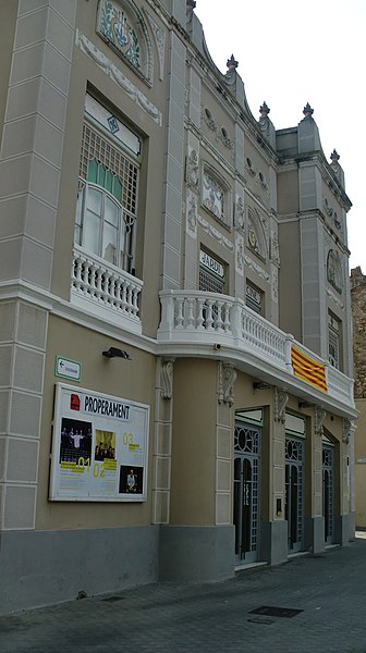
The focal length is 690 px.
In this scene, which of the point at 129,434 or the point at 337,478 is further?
the point at 337,478

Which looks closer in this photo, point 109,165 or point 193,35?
point 109,165

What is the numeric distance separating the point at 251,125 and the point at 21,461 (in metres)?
13.6

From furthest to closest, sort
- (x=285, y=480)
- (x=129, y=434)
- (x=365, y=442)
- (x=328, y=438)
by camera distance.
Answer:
(x=365, y=442)
(x=328, y=438)
(x=285, y=480)
(x=129, y=434)

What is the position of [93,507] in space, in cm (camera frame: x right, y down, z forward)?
(-138, 278, 1059)

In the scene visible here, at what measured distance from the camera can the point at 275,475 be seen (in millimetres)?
15570

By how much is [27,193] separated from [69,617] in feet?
18.7

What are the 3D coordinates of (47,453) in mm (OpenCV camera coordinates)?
(-1890, 1769, 9625)

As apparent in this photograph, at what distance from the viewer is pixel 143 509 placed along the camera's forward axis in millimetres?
11898

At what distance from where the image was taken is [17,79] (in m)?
10.4

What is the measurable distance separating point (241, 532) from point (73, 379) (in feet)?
20.4

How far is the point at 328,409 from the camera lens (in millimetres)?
20047

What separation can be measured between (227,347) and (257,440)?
12.2 ft

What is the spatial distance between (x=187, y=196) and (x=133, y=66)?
332cm

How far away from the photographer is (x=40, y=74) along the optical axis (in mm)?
10242

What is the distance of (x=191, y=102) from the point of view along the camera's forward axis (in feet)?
53.2

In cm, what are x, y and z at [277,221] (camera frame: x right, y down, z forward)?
(296, -330, 2169)

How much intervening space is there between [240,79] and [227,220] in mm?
4841

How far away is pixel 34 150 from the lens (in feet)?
32.5

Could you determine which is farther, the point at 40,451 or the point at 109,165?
the point at 109,165

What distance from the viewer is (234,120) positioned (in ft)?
61.3

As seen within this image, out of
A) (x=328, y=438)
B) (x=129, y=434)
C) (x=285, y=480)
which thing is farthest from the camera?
(x=328, y=438)

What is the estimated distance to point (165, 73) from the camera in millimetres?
14203
